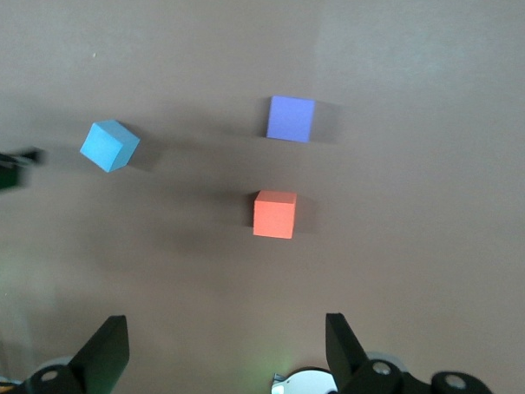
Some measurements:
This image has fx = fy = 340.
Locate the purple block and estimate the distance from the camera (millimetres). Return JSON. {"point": [291, 118], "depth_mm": 487}
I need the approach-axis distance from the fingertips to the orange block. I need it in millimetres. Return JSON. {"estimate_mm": 377}
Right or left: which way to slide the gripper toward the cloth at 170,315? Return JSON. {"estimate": null}
